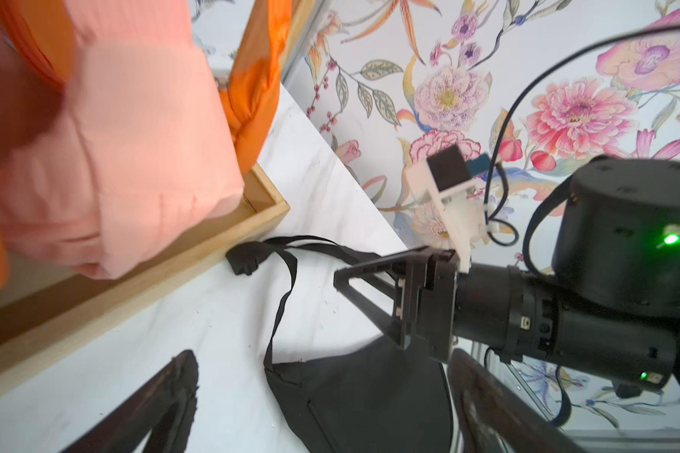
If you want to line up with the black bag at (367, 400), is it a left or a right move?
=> Right.
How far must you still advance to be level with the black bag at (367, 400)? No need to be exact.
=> 12 centimeters.
